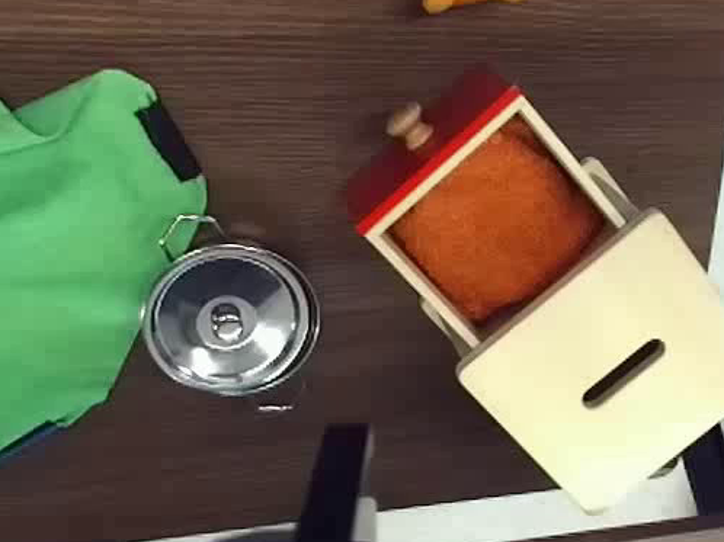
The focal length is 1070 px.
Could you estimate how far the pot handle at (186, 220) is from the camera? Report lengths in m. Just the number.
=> 0.633
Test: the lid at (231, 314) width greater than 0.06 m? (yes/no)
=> yes
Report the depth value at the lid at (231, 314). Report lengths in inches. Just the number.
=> 25.3
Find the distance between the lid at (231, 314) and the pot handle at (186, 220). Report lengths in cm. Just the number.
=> 6.2
